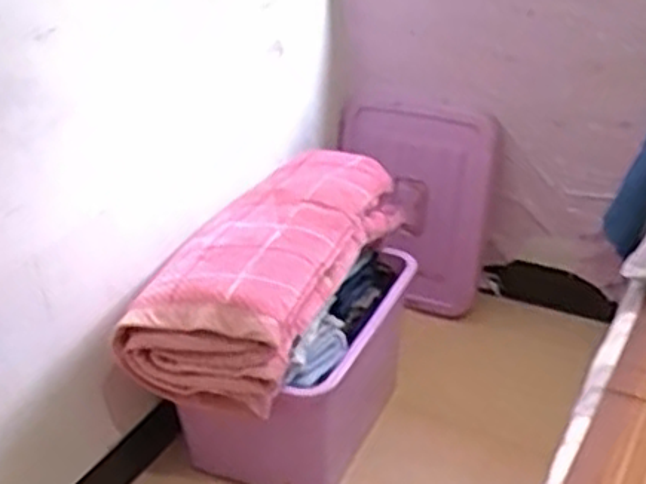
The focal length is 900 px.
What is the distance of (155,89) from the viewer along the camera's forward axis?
1.617m

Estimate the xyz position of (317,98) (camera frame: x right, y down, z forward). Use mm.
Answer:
(-14, -326, 2044)

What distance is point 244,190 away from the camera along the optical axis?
6.140 feet

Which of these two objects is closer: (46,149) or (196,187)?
(46,149)

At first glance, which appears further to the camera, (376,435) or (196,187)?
(376,435)

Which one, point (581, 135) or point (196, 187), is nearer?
point (196, 187)

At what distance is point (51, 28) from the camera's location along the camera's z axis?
4.412 feet

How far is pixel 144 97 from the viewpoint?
1596 mm

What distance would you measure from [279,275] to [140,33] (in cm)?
48.5

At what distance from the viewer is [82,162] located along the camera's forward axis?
4.786 ft

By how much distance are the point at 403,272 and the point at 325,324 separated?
0.871ft

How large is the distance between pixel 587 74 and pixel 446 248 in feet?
1.798

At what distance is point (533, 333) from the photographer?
222.9 cm

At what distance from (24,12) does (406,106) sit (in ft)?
3.750

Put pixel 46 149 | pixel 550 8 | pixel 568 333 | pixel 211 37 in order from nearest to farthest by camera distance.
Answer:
pixel 46 149 → pixel 211 37 → pixel 550 8 → pixel 568 333

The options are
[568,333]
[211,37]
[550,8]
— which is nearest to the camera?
[211,37]

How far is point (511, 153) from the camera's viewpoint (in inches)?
83.22

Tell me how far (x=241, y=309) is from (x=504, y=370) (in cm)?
90.0

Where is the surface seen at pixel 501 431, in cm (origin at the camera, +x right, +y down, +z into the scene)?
(39.1, 41.6, 197.9)

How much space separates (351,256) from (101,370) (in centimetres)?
51.0

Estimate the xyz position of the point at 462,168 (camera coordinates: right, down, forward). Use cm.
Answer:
(33.6, -17.7, 216.8)

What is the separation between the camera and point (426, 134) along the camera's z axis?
2.145 metres

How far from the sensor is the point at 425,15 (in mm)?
2095
